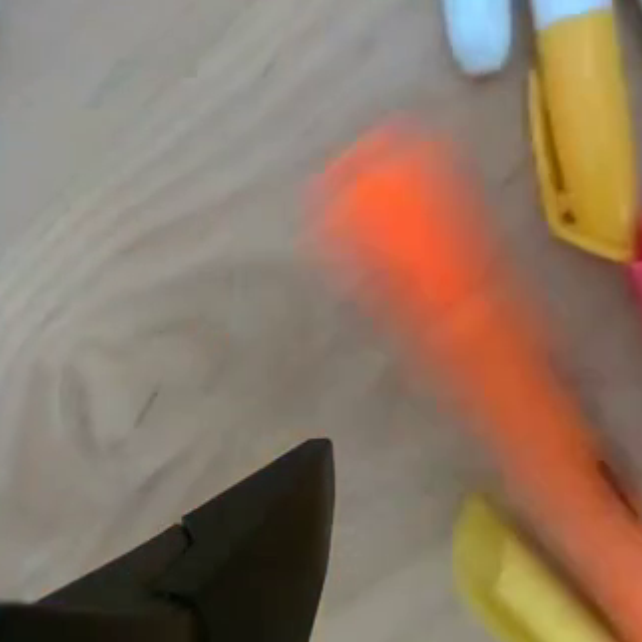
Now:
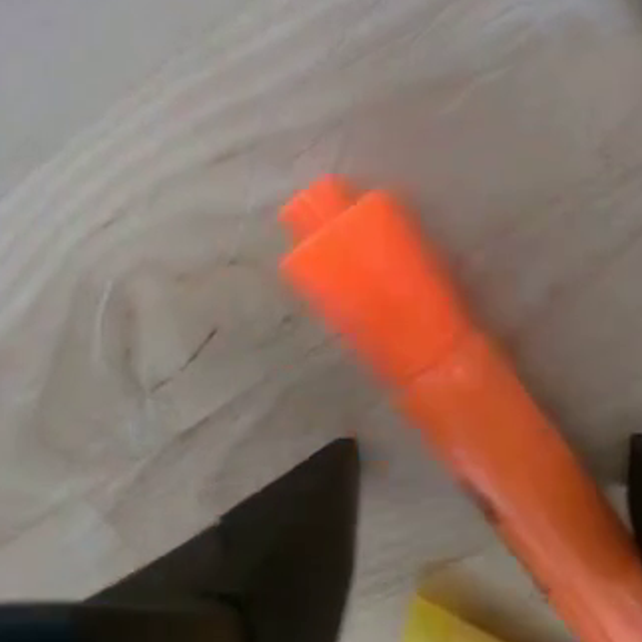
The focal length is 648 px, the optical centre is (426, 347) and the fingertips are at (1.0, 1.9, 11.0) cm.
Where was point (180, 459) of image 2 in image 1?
[143, 509]
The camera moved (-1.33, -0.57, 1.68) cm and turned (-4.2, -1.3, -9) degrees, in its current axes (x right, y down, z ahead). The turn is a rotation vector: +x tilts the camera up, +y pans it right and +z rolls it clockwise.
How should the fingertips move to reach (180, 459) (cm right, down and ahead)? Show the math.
Match in image 1: (143, 509)
Lens distortion: small
With the camera's turn undone = (143, 509) rotated by (4.2, 1.3, 9) degrees = (146, 414)
Shift in y = 414 - 459 = -45 px
Pixels from centre = 414 - 347 = 67 px
Depth = (focal length × move down - pixels from centre × move ahead) / shift = (648 × (-0.57) - 67 × 1.68) / (-45) = (-369.36 - 112.56) / (-45) = -481.92 / (-45) = 10.7 cm
Right of the camera = (x - centre x) × depth / focal length = (180 - 426) × 10.7 / 648 = -4.1 cm
Down from the camera = (y - centre y) × depth / focal length = (459 - 347) × 10.7 / 648 = 1.8 cm
Offset = (right, down, depth) - fingertips = (-4.1, 1.8, 10.7) - (1.0, 1.9, 11.0) = (-5.1, -0.1, -0.3) cm
Between the fingers? no
